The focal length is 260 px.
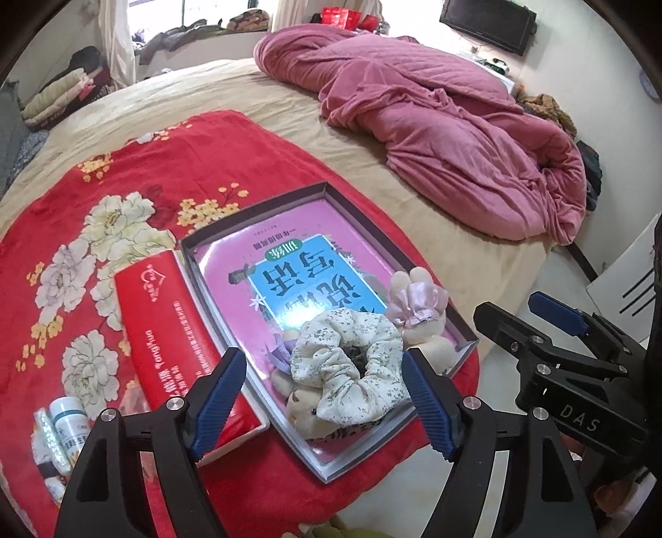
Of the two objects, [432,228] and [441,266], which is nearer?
[441,266]

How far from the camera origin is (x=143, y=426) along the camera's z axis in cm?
5.9

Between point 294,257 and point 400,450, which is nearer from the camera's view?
point 400,450

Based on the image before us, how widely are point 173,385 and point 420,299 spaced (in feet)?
0.69

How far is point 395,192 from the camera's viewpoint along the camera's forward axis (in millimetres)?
423

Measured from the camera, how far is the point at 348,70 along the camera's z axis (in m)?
0.50

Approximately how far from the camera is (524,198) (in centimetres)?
40.5

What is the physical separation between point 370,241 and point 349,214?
0.05m

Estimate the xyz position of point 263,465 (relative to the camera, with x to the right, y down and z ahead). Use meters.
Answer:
(-0.058, 0.166, 0.185)

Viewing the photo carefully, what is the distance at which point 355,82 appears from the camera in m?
0.50

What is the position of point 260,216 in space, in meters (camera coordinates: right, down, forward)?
(-0.090, -0.090, 0.328)

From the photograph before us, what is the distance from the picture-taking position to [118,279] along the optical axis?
0.565 ft

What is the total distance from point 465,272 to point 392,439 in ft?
0.87

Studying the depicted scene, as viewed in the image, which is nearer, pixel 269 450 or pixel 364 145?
pixel 269 450

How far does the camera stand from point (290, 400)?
0.621 feet

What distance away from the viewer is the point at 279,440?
0.20 m

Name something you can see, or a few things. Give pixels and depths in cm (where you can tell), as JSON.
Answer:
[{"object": "scrunchie", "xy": [352, 368], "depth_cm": 18.1}, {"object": "red box", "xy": [165, 331], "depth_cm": 16.3}, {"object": "bottle", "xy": [70, 426]}, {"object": "pink book", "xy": [289, 282], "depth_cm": 29.3}]

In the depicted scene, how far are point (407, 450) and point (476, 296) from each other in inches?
9.40
